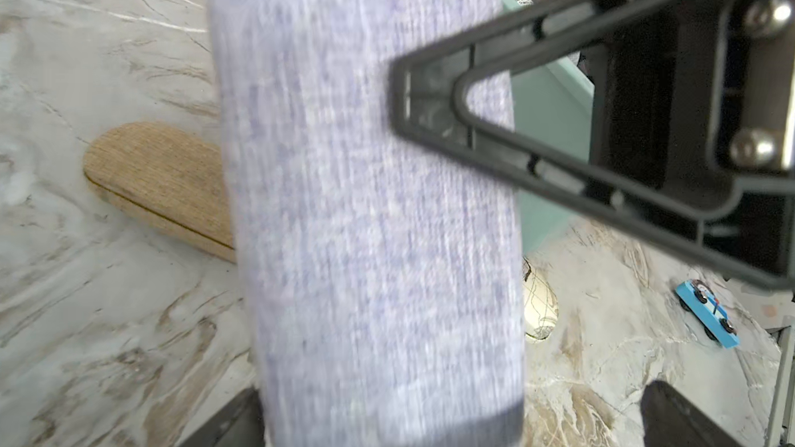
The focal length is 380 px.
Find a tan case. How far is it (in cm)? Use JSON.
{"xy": [159, 181], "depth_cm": 23.3}
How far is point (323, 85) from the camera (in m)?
0.07
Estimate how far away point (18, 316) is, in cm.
19.4
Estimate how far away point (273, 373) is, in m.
0.08
